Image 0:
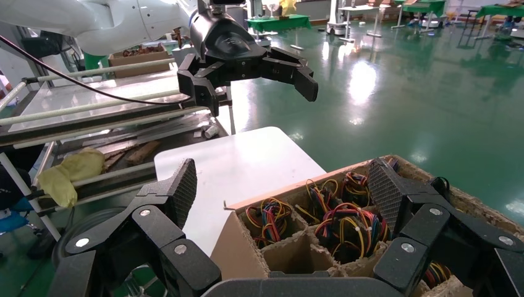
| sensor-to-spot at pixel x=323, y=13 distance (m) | 5.955 |
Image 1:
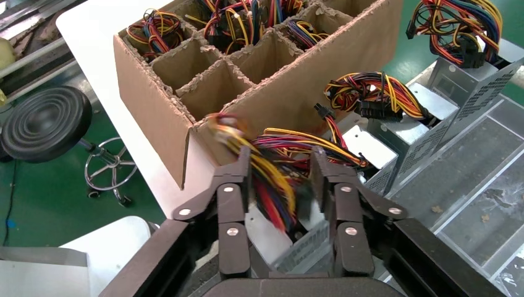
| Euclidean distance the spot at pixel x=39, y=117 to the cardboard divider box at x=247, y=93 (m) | 1.037 |
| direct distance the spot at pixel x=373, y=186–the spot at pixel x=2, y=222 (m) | 1.924 |
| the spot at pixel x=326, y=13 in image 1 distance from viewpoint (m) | 0.435 |
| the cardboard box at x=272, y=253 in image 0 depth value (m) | 0.430 |
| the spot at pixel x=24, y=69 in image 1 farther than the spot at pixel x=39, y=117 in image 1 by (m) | 0.278 |
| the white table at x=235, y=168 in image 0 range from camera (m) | 1.030 |
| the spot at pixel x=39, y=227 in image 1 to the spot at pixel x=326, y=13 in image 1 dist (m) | 1.724 |
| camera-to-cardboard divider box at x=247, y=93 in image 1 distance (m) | 0.344 |
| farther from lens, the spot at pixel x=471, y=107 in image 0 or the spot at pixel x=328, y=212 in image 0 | spot at pixel x=471, y=107 in image 0 |
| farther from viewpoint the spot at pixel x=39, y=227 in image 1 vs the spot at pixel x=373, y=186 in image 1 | spot at pixel x=39, y=227 in image 1 |
